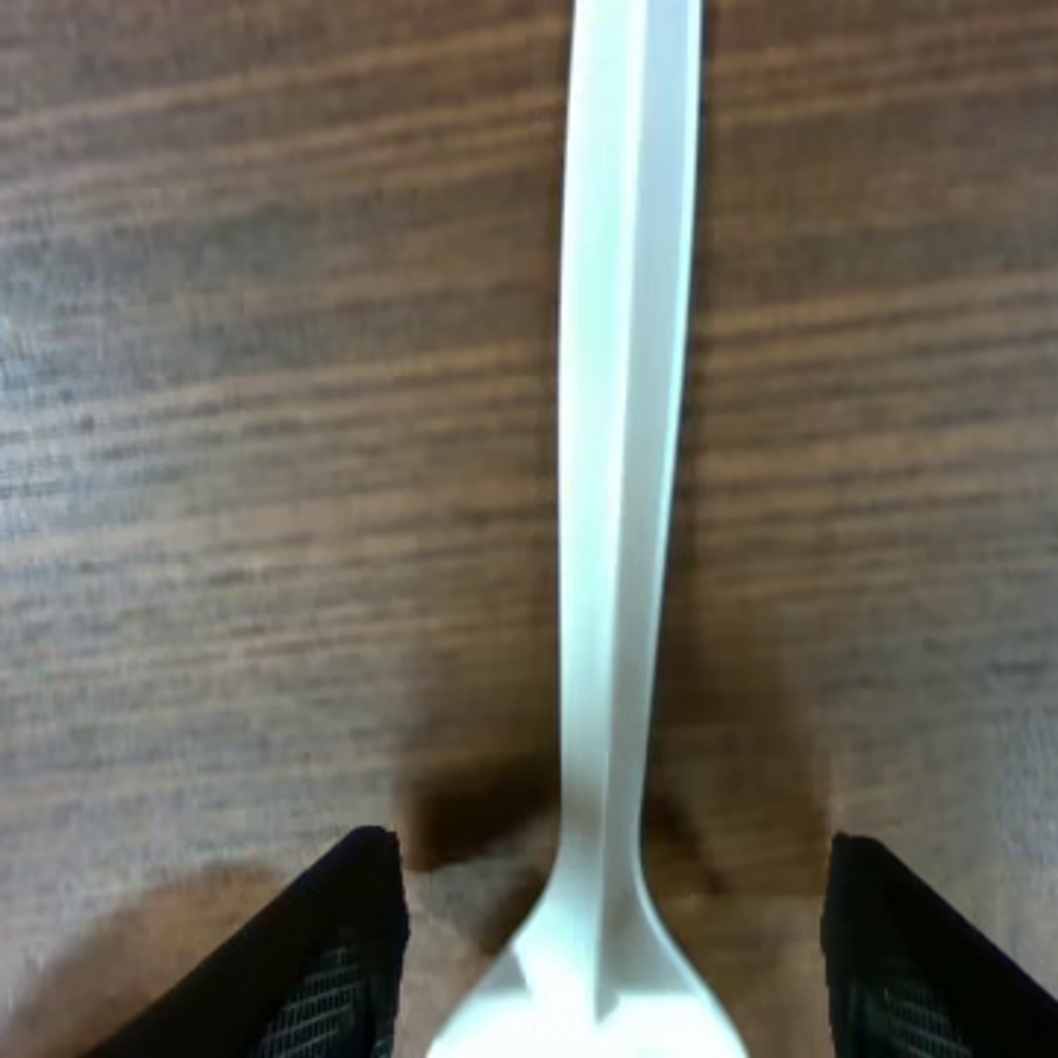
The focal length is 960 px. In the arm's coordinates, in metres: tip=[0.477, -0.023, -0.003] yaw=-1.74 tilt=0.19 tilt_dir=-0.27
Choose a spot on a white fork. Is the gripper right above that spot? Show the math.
White fork: at (592, 988)
Where the gripper would land: (609, 858)
Gap right in the picture ≈ -0.002 m
Gap up in the picture ≈ -0.013 m
Picture right, in the arm's axes = (cos(yaw), sin(yaw)) = (cos(-1.74), sin(-1.74)) = (-0.168, -0.986)
Picture up, in the arm's axes = (-sin(yaw), cos(yaw)) = (0.986, -0.168)
Move = gap right × picture right + gap up × picture up = -0.002 × (-0.168, -0.986) + (-0.013) × (0.986, -0.168) = (-0.012, 0.004) m
Target = tip + move = (0.477, -0.023) + (-0.012, 0.004) = (0.465, -0.019) m
Length of the move = √((-0.012)² + 0.004²) = 0.013 m
Lined up (within 0.02 m)? 0.013 < 0.02, so yes
